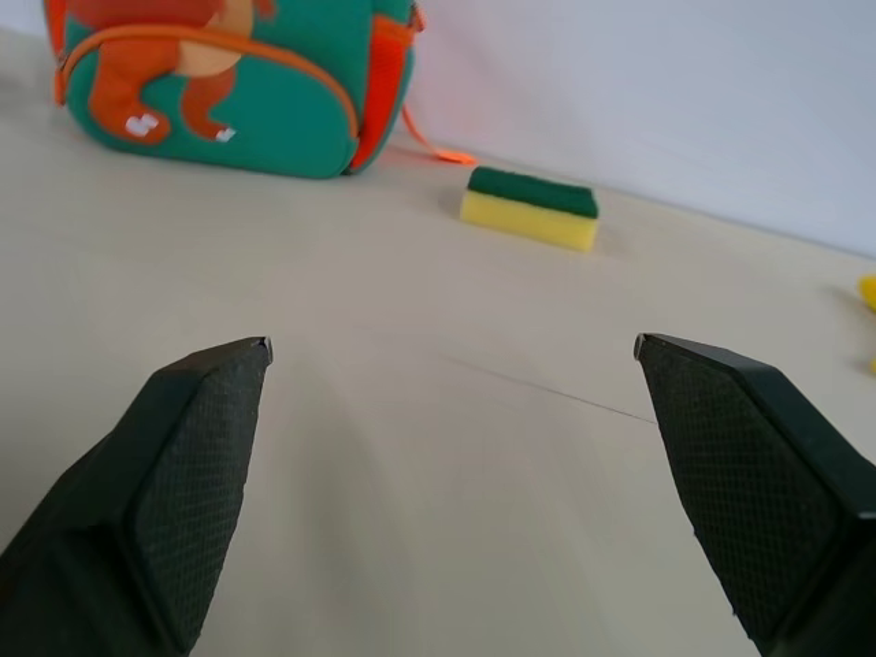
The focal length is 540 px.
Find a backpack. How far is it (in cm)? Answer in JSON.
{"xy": [234, 84], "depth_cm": 37.5}
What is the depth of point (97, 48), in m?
0.35
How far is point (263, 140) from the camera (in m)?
0.39
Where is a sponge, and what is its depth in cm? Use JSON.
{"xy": [530, 205], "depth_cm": 40.8}
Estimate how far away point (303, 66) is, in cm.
38.1
